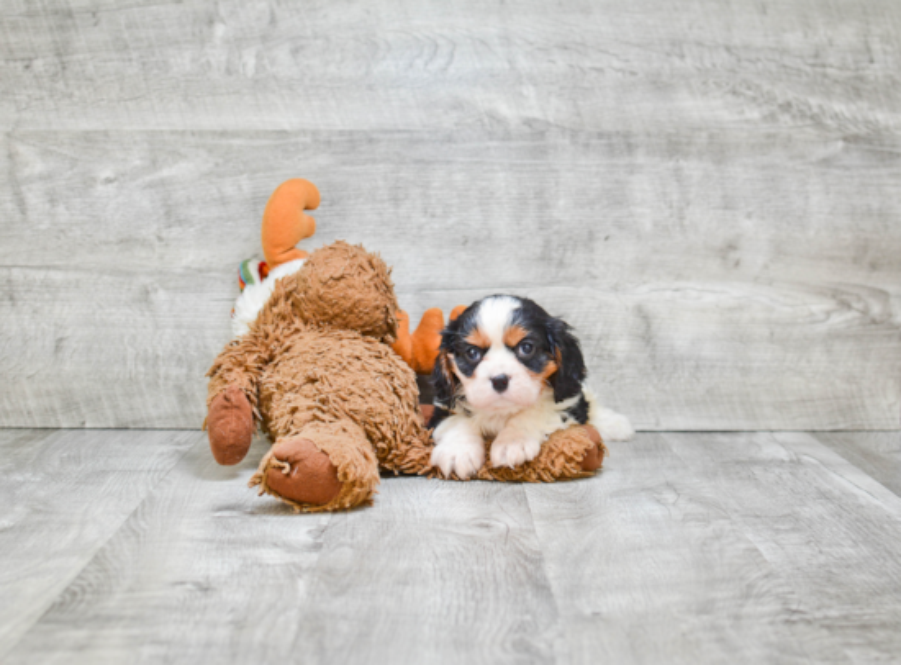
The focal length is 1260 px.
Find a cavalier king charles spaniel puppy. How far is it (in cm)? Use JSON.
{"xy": [510, 387], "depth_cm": 97.6}
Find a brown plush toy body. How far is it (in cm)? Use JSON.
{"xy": [341, 392], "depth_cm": 102.2}
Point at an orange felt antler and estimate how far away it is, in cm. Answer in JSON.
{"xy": [289, 221], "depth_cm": 109.6}
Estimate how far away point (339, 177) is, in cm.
116.7
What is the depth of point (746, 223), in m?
1.185
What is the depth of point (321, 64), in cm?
115.5
